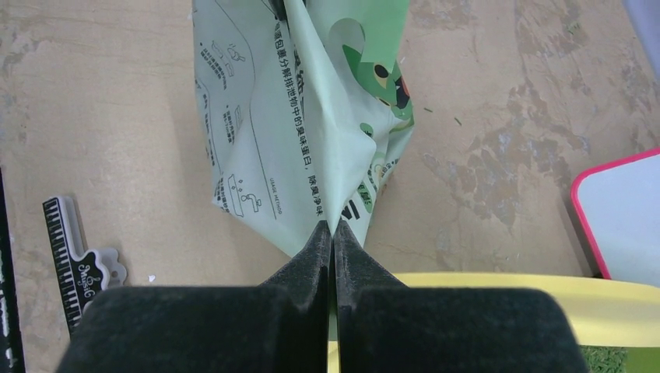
Operator: Which way should the red-framed board at (623, 210) slide to reach the farther side edge of the photo, right or left?
Robot: left
Operator: Would an arrow drawn from the gripper pointing away from the piano-key clip aim to the left or right?
Robot: right
Operator: If the gripper swept sideways toward the piano-key clip, which of its sides, left or right, would the gripper reach first, as seen from the camera?
Robot: right
Operator: Where should a robot be, left or right of the yellow litter box at (606, 307), to push it away from the side edge of the picture it's nearest?
Robot: right
Operator: Once the photo is flipped top to bottom, which side of the frame holds the red-framed board at (623, 210), left or right?
Robot: right
